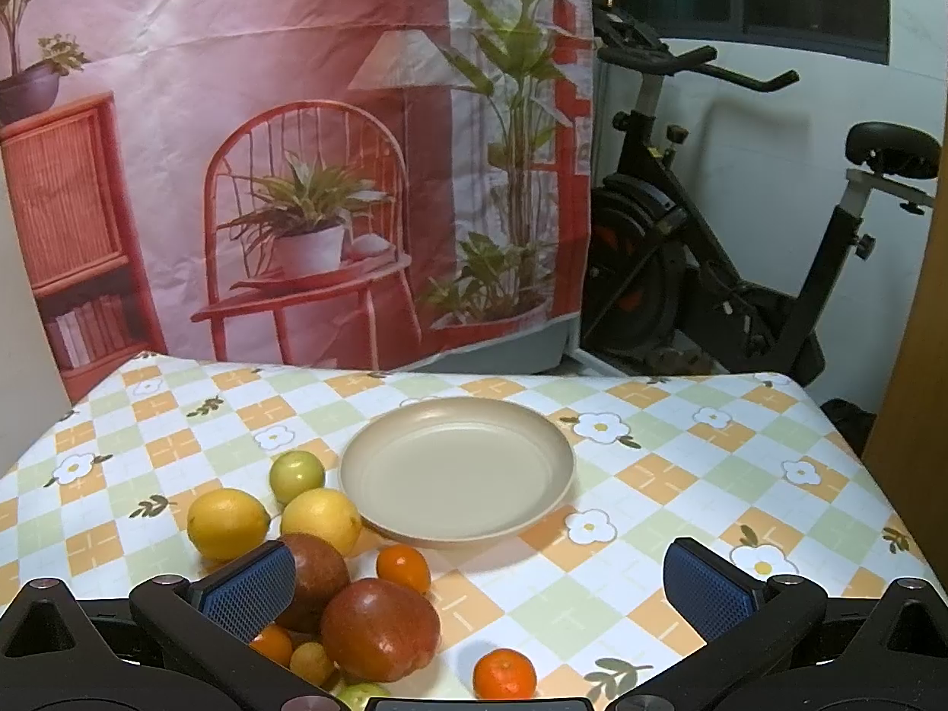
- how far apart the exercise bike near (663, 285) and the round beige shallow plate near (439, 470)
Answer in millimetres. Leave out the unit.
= 1079
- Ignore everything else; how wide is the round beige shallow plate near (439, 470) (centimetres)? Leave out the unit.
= 19.8
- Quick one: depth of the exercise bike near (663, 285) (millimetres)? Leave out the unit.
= 1377
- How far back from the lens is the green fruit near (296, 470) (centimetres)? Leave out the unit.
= 45.1
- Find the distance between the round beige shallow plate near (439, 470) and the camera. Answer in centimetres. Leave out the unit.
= 50.0
